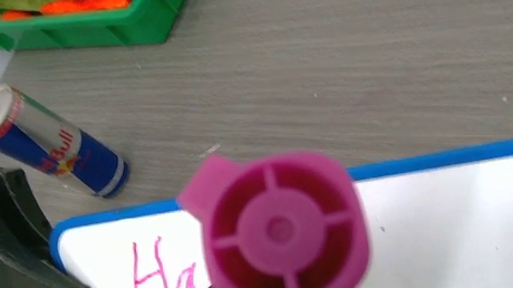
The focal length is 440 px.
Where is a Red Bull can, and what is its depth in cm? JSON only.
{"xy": [9, 121], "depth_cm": 33.8}
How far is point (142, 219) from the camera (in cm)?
21.9
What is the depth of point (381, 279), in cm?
19.0
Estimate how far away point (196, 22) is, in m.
0.489
